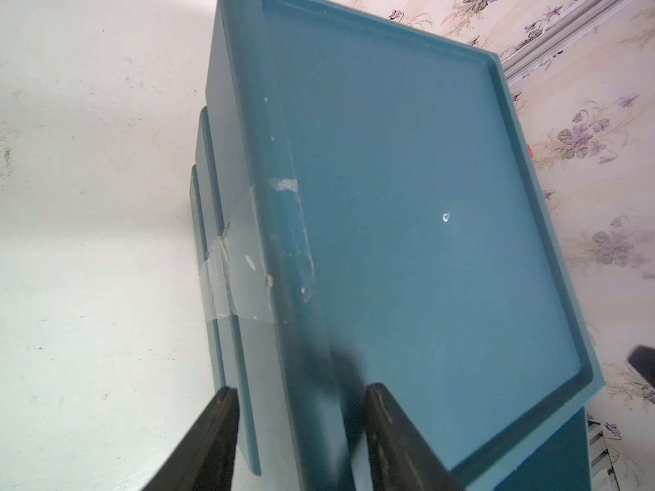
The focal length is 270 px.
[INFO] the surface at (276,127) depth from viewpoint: 9 cm
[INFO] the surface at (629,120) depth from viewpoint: 57 cm
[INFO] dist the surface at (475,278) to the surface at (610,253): 67 cm
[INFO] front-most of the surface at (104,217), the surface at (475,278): the surface at (475,278)
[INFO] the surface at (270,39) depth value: 11 cm
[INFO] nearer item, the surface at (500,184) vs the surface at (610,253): the surface at (500,184)
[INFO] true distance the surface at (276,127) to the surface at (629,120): 78 cm
